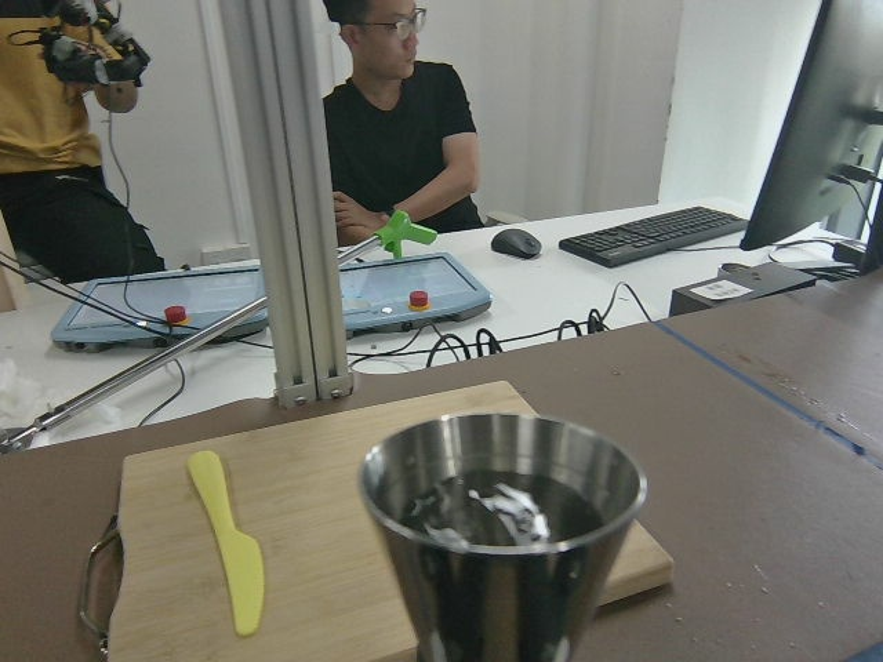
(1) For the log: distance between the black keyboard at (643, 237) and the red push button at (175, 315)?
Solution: Somewhere around 0.891m.
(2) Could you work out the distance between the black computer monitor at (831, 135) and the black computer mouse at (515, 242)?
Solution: I get 0.554m.
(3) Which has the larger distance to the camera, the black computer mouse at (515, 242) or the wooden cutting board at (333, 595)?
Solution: Probably the black computer mouse.
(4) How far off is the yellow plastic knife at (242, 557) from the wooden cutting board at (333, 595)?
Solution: Best guess: 0.065m.
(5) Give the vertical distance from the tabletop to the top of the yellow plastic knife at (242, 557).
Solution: Its top is 0.023m up.
